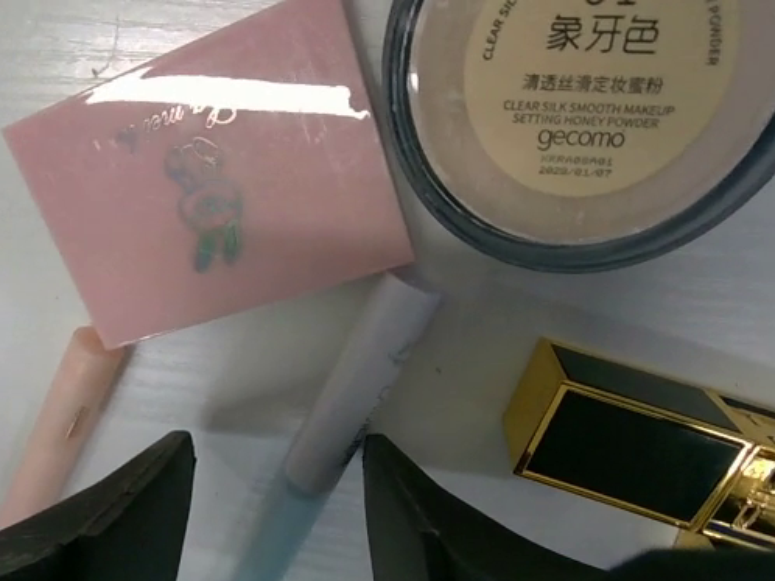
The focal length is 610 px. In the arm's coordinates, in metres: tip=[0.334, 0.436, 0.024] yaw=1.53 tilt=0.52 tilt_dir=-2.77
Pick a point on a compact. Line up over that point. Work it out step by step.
Compact: at (578, 136)
Spot straight below the gripper: (279, 441)
Offset right in the picture: about 0.054 m
Offset up in the picture: about 0.072 m
Picture right, in the arm's axes = (cos(yaw), sin(yaw)) = (cos(1.53), sin(1.53)) = (0.041, 0.999)
Picture up, in the arm's axes = (-sin(yaw), cos(yaw)) = (-0.999, 0.041)
Move = offset right * picture right + offset up * picture up = 0.054 * (0.041, 0.999) + 0.072 * (-0.999, 0.041) = (-0.070, 0.057) m
Target = tip + move = (0.334, 0.436) + (-0.070, 0.057) = (0.264, 0.493) m
Length of the move = sqrt((-0.070)^2 + 0.057^2) = 0.090 m
Already lined up (within 0.02 m)? 0.090 >= 0.02, so no
